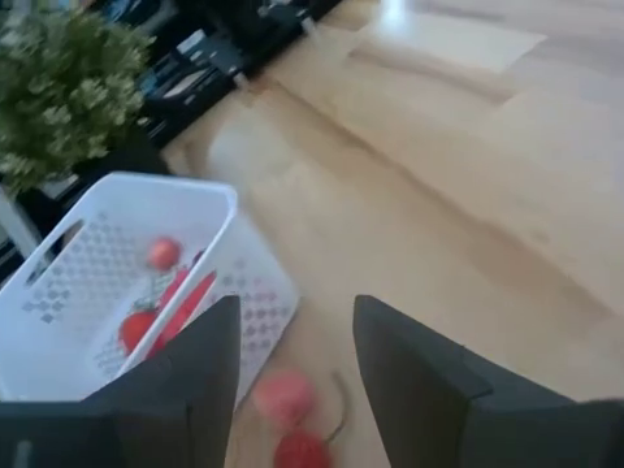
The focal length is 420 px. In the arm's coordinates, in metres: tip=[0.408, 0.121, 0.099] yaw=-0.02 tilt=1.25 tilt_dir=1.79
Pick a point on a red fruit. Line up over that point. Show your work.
Red fruit: pixel (302, 441)
Spot straight below the gripper: (446, 440)
Error right in the image ≈ -0.058 m
Error up in the image ≈ 0.008 m
Image right, in the arm's axes = (cos(yaw), sin(yaw)) = (cos(-0.02), sin(-0.02)) = (1.000, -0.020)
Image up, in the arm's axes = (-sin(yaw), cos(yaw)) = (0.020, 1.000)
Move = error right × image right + error up × image up = -0.058 × (1.000, -0.020) + 0.008 × (0.020, 1.000) = (-0.058, 0.009) m
Goal = tip + move = (0.408, 0.121) + (-0.058, 0.009) = (0.350, 0.130) m
Distance to move = √((-0.058)² + 0.009²) = 0.059 m
Lined up before moving (within 0.02 m)? 0.059 ≥ 0.02, so no
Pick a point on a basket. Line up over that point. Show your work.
Basket: pixel (51, 351)
Spot straight below the gripper: (446, 440)
Error right in the image ≈ -0.224 m
Error up in the image ≈ 0.088 m
Image right, in the arm's axes = (cos(yaw), sin(yaw)) = (cos(-0.02), sin(-0.02)) = (1.000, -0.020)
Image up, in the arm's axes = (-sin(yaw), cos(yaw)) = (0.020, 1.000)
Move = error right × image right + error up × image up = -0.224 × (1.000, -0.020) + 0.088 × (0.020, 1.000) = (-0.222, 0.092) m
Goal = tip + move = (0.408, 0.121) + (-0.222, 0.092) = (0.186, 0.213) m
Distance to move = √((-0.222)² + 0.092²) = 0.240 m
Lined up before moving (within 0.02 m)? 0.240 ≥ 0.02, so no
